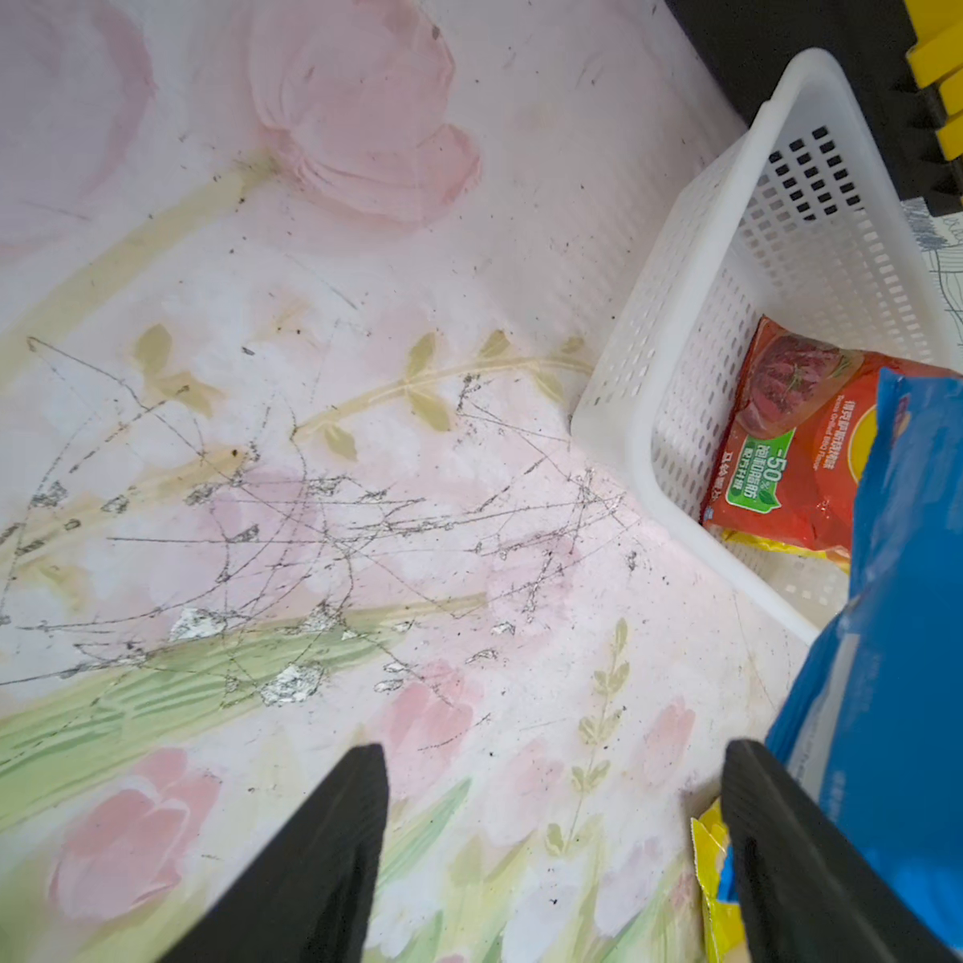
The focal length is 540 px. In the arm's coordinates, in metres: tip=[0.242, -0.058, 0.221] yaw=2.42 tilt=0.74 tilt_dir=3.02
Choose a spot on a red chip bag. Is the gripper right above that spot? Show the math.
Red chip bag: at (802, 419)
Spot straight below the gripper: (299, 556)
Error right in the picture ≈ 0.306 m
Error up in the picture ≈ 0.061 m
Picture right, in the arm's axes = (cos(yaw), sin(yaw)) = (cos(2.42), sin(2.42)) = (-0.751, 0.661)
Picture up, in the arm's axes = (-sin(yaw), cos(yaw)) = (-0.661, -0.751)
Move = error right × picture right + error up × picture up = 0.306 × (-0.751, 0.661) + 0.061 × (-0.661, -0.751) = (-0.270, 0.156) m
Target = tip + move = (0.242, -0.058) + (-0.270, 0.156) = (-0.028, 0.098) m
Length of the move = √((-0.270)² + 0.156²) = 0.312 m
Lined up (within 0.02 m)? 0.312 ≥ 0.02, so no
